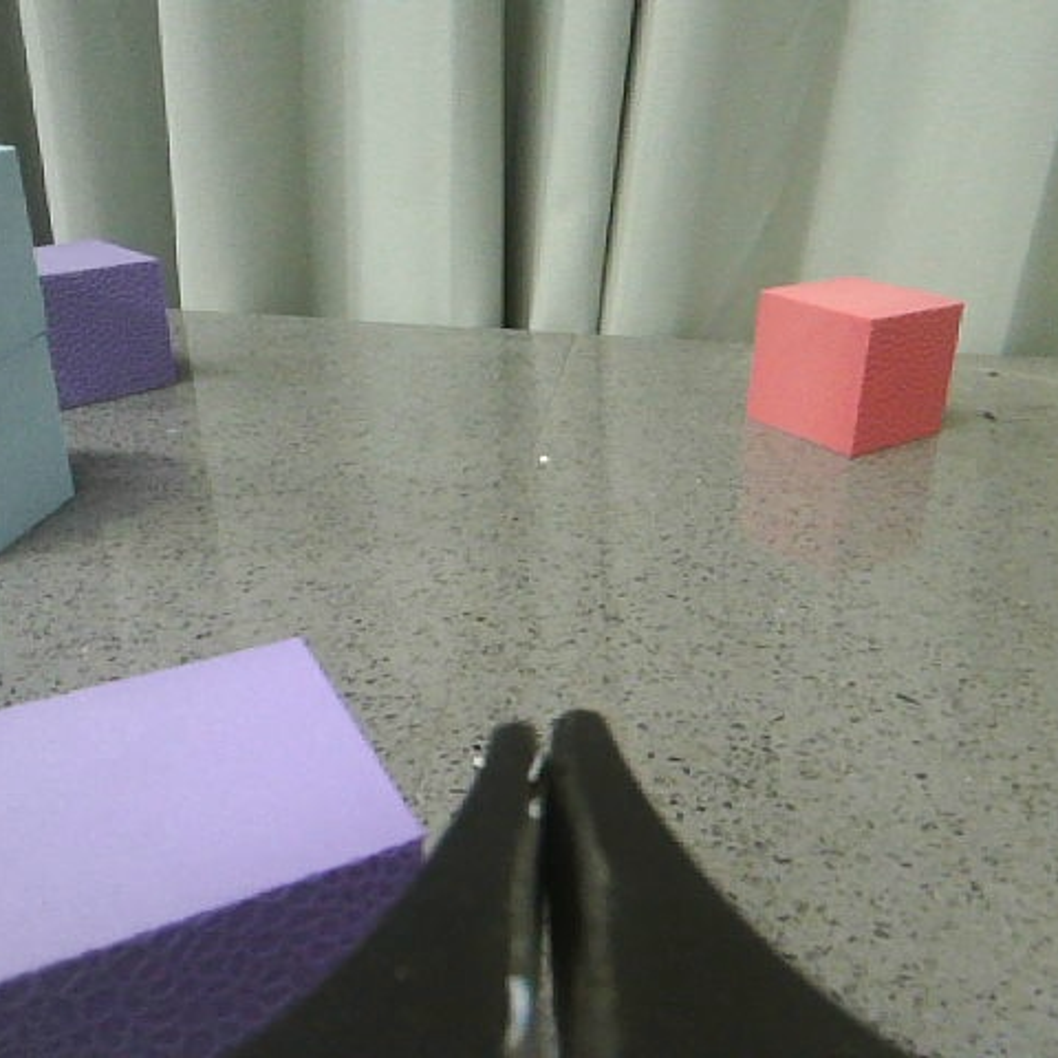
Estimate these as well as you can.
[request] What does the red cube at (x=854, y=353) measure across? I need it in cm.
[reply] 8.3 centimeters
[request] Could you estimate how far the purple cube at (x=168, y=847) is from the camera? I need it in cm.
[reply] 15.0 centimeters
[request] I want to know how far the red cube at (x=854, y=353) is from the camera. I need it in cm.
[reply] 44.6 centimeters
